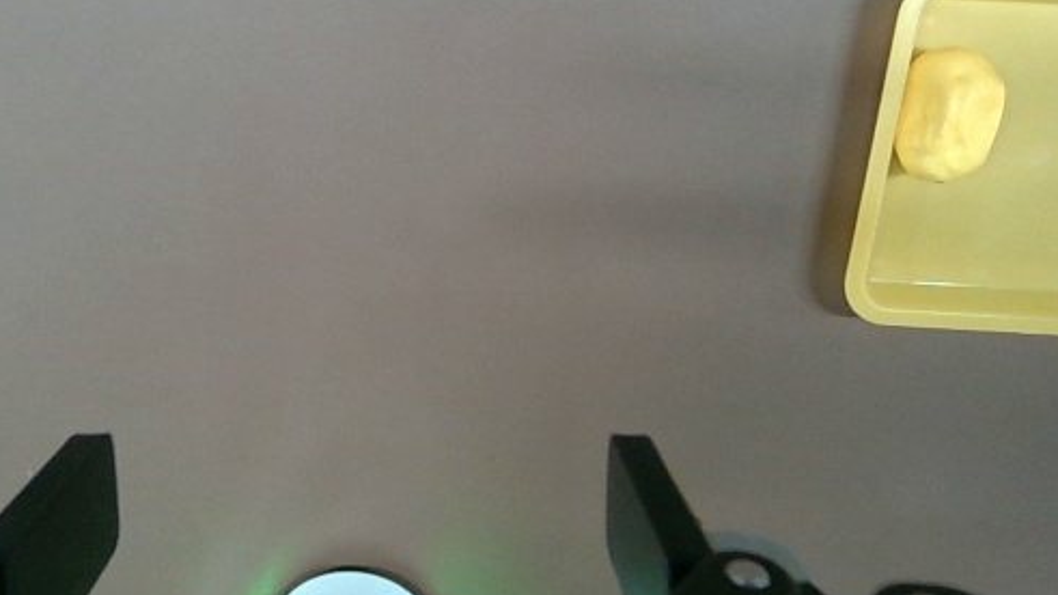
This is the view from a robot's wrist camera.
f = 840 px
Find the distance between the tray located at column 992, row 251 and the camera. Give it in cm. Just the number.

61.2

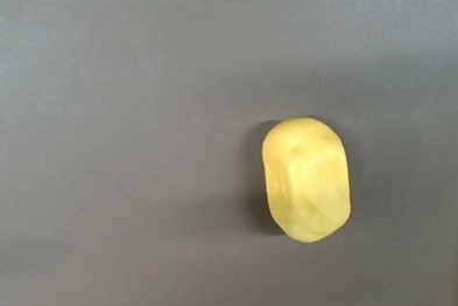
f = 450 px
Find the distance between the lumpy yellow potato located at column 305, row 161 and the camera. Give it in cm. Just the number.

29.1

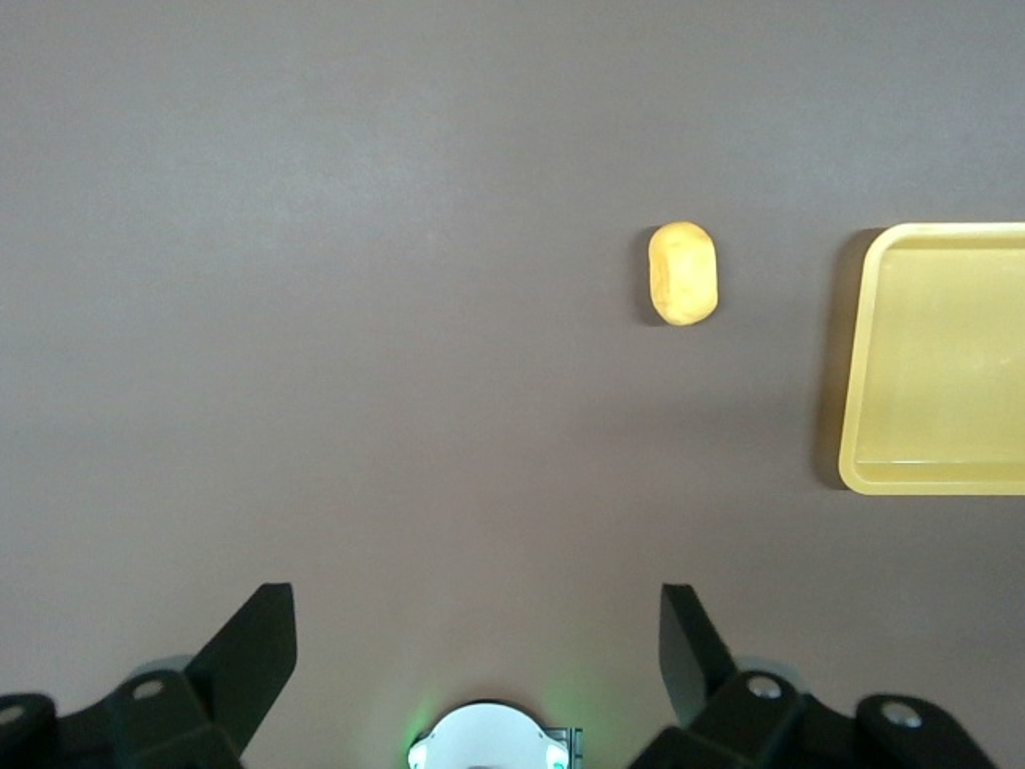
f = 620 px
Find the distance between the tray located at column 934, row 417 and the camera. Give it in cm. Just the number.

60.4

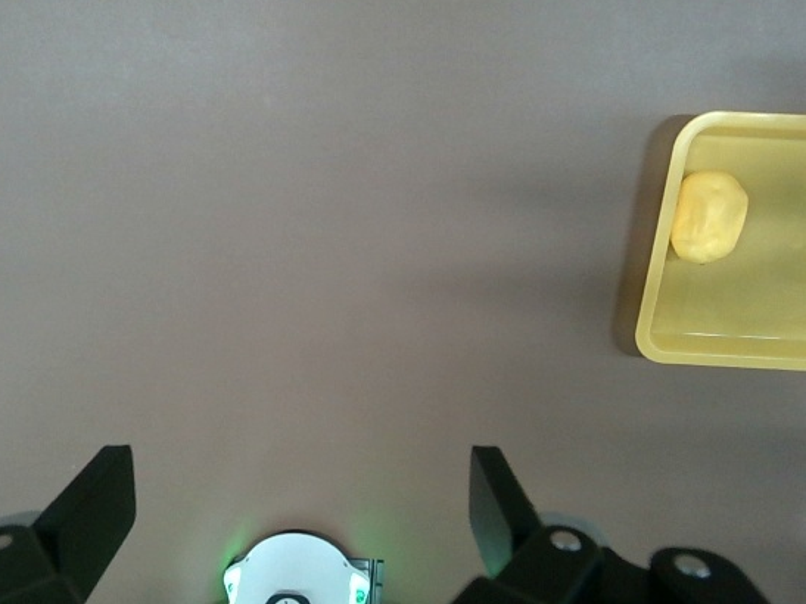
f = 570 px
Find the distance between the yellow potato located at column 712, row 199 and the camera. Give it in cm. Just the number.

53.5

